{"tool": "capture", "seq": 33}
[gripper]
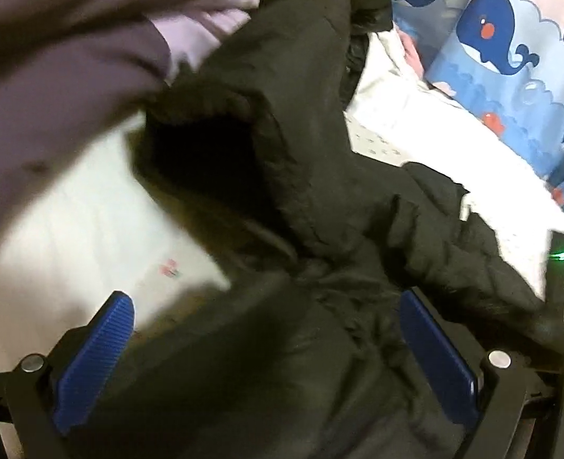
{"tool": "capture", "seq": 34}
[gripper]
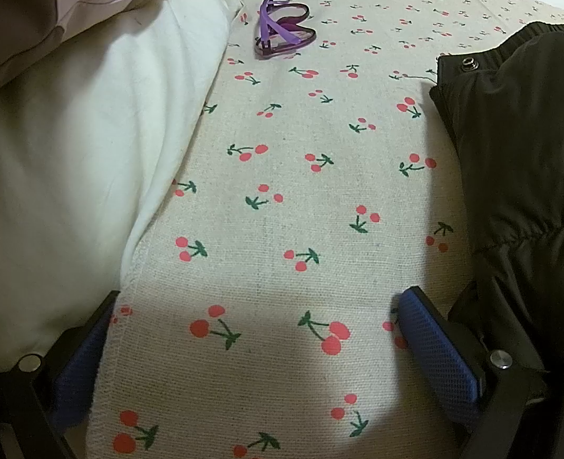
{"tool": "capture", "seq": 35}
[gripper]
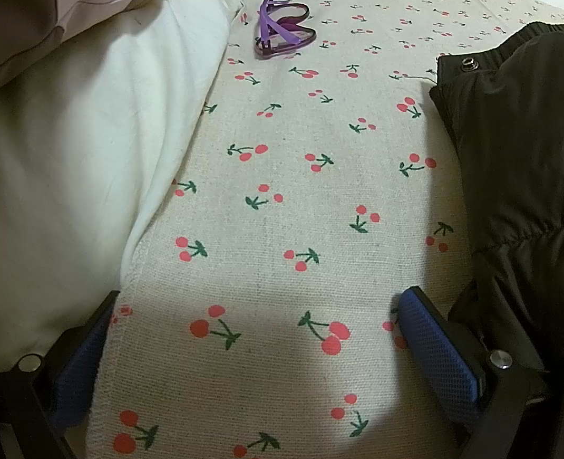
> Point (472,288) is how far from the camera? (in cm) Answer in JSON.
{"answer_cm": 9.3}
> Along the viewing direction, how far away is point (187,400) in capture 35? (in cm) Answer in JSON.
{"answer_cm": 8.3}
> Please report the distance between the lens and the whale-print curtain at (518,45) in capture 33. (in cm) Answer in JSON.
{"answer_cm": 69.2}
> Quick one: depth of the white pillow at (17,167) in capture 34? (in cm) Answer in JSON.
{"answer_cm": 7.3}
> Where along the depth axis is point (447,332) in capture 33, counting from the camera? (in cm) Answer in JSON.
{"answer_cm": 8.2}
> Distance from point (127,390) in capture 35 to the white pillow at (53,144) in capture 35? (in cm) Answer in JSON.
{"answer_cm": 8.2}
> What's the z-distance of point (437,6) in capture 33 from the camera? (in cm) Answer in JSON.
{"answer_cm": 75.1}
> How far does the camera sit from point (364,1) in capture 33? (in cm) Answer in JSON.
{"answer_cm": 47.1}
